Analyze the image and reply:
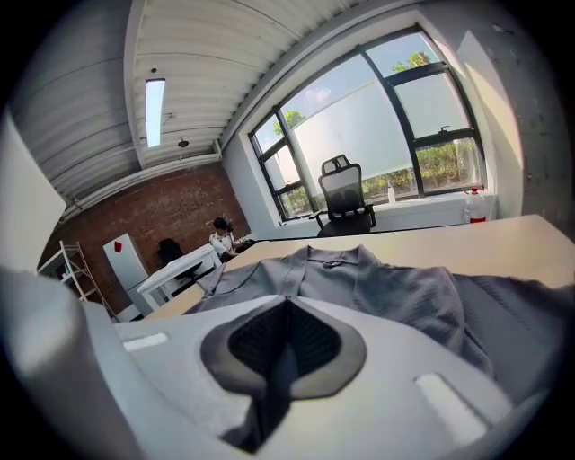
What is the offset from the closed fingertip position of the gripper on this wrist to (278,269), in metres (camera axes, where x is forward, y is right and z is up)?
(0.214, -0.018, -0.041)

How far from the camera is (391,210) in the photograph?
1.408 metres

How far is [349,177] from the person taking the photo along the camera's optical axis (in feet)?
4.450

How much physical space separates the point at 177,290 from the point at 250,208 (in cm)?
253.7

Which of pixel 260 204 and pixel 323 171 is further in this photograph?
pixel 260 204

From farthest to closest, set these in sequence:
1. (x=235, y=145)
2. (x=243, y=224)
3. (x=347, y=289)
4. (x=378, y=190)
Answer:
(x=243, y=224) → (x=235, y=145) → (x=378, y=190) → (x=347, y=289)

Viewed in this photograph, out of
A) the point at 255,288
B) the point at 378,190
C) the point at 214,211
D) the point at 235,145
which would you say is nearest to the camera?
the point at 255,288

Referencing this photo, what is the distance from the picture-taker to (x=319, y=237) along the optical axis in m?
1.290

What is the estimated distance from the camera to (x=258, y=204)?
118.15 inches

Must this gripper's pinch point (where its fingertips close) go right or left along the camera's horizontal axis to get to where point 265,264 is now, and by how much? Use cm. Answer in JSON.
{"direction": "left", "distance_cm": 5.6}

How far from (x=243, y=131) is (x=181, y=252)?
2.837m

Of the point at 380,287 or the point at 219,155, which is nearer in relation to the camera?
the point at 380,287

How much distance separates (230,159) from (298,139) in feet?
5.992

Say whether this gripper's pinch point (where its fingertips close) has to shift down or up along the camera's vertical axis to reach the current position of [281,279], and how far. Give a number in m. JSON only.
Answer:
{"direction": "down", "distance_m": 0.051}

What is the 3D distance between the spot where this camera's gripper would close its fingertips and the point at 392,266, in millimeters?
166

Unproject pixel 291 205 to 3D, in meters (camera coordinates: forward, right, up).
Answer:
(2.848, 0.052, 0.538)

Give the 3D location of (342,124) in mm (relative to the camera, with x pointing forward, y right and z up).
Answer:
(1543, 754, 1495)

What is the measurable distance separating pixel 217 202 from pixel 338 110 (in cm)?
313.8

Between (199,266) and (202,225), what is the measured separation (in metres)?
1.010

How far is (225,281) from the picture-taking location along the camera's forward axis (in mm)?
364

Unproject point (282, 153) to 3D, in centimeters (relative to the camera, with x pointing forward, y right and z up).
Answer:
(236.8, -12.5, 147.4)

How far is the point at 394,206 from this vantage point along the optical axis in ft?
4.555

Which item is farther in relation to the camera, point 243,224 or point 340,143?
point 243,224

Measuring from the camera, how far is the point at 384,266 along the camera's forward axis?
0.558 feet

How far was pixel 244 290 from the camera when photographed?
29.5cm

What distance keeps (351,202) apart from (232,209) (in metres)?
2.959

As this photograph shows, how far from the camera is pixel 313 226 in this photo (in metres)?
2.298
